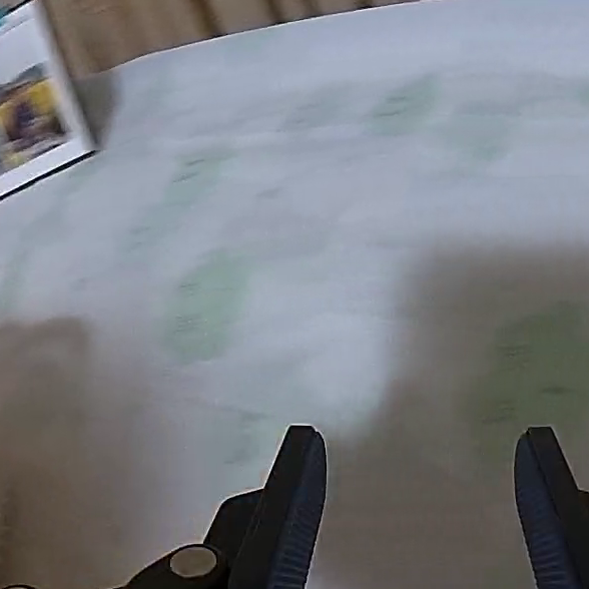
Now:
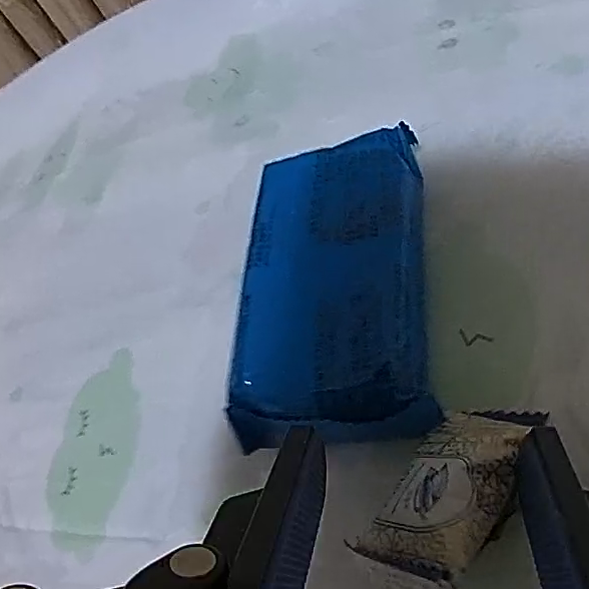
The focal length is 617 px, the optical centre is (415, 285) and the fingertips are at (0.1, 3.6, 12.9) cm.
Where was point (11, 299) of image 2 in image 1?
[377, 216]
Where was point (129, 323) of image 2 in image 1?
[572, 279]
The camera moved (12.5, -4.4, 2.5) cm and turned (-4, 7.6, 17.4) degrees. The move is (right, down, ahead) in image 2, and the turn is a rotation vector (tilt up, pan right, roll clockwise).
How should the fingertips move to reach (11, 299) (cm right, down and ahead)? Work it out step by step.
Match in image 1: (377, 216)
Lens distortion: too large to triangulate
Estimated depth ≈ 24.6 cm
Right of the camera ≈ -19.1 cm
Down from the camera ≈ 0.6 cm
Offset = (right, down, depth) − fingertips = (-19.1, 0.6, 24.6) − (0.1, 3.6, 12.9) = (-19.2, -3.0, 11.7) cm
Is that point where the fingertips would close? no
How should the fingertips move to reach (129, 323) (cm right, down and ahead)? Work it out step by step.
Match in image 1: (572, 279)
Lens distortion: too large to triangulate
Estimated depth ≈ 20.3 cm
Right of the camera ≈ -10.2 cm
Down from the camera ≈ 1.3 cm
Offset = (right, down, depth) − fingertips = (-10.2, 1.3, 20.3) − (0.1, 3.6, 12.9) = (-10.3, -2.3, 7.4) cm
Is that point where the fingertips would close? no
